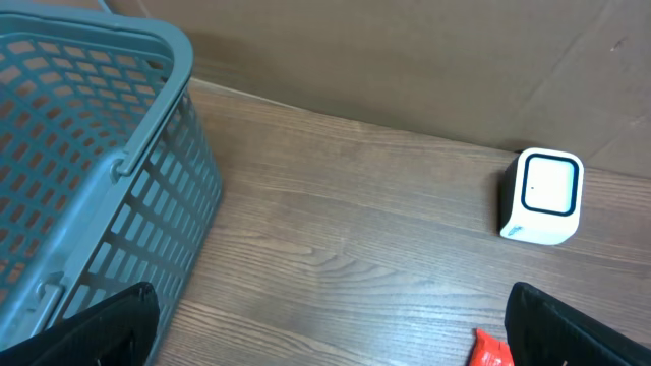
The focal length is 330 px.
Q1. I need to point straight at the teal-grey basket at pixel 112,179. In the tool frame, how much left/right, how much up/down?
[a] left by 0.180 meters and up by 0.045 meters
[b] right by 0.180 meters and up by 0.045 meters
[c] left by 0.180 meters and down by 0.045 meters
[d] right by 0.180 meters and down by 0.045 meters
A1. c

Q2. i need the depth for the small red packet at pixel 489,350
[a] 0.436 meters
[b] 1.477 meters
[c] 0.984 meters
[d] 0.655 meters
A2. a

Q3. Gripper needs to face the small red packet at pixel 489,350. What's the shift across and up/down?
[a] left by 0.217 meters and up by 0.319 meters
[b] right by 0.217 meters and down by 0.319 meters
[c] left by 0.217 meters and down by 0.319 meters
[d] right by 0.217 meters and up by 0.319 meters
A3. b

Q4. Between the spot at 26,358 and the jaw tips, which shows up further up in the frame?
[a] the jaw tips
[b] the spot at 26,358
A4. a

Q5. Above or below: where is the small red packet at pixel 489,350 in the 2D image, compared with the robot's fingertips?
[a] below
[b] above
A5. a

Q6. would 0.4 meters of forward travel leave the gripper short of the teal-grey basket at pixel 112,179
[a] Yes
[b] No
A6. b

